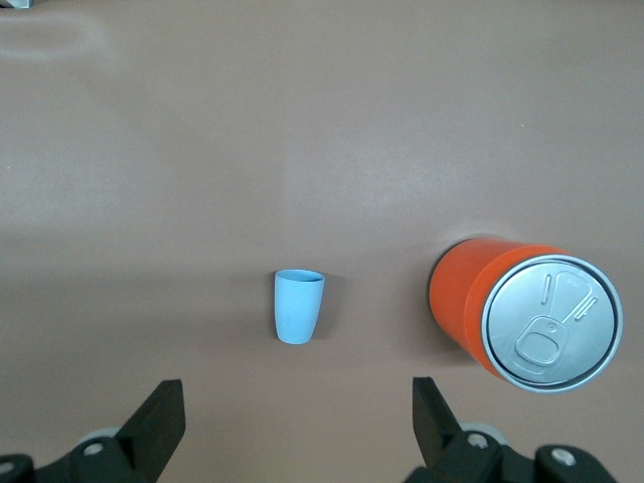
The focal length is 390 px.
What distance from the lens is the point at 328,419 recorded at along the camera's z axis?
2.205 ft

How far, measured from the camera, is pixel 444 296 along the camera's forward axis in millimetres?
566

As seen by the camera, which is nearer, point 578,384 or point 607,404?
point 578,384

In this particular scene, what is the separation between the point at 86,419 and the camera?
2.223ft

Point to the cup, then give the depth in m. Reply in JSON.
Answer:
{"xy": [523, 313], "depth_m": 0.446}

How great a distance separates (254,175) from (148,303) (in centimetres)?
28.2

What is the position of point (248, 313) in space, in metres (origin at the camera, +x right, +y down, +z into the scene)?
(-0.129, 0.119, 0.659)

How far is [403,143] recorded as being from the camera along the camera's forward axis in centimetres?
62.9

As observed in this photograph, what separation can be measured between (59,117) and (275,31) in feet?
1.244

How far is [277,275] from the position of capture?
0.617 meters

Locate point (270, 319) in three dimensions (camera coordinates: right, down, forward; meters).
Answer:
(-0.092, 0.129, 0.659)

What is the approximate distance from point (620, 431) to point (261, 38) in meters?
0.892

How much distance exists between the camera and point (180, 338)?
663mm

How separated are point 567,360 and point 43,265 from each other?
2.600 ft

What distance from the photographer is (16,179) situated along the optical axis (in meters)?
0.642

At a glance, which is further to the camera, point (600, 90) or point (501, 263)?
point (600, 90)

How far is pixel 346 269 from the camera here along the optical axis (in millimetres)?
649

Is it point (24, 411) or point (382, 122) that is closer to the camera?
point (382, 122)
